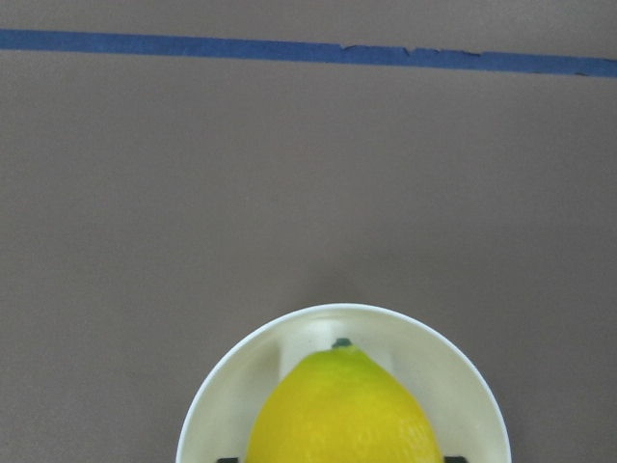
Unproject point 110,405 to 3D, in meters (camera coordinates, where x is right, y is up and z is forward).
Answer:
(-0.087, -0.075, 0.196)

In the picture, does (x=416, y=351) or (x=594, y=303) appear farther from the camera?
(x=594, y=303)

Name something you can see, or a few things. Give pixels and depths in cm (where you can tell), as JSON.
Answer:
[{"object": "bowl", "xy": [217, 399]}, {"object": "lemon", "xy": [342, 414], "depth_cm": 13.8}]

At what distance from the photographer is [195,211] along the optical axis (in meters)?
0.205

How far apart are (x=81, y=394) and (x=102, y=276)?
0.052 m

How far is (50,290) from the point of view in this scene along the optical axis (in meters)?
0.198

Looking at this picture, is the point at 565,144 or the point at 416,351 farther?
the point at 565,144

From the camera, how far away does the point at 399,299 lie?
0.208 meters

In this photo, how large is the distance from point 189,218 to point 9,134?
0.295 ft

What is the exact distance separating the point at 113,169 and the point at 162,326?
75mm

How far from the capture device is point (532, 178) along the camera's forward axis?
0.217 m

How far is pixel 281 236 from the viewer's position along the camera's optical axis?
8.14 inches

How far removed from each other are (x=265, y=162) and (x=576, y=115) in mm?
155

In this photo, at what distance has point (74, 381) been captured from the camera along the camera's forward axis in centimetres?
19.6

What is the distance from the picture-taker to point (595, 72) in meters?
0.224

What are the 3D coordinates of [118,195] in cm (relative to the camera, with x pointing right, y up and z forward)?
(-8.6, 1.8, 20.3)

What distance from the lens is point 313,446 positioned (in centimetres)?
13.3
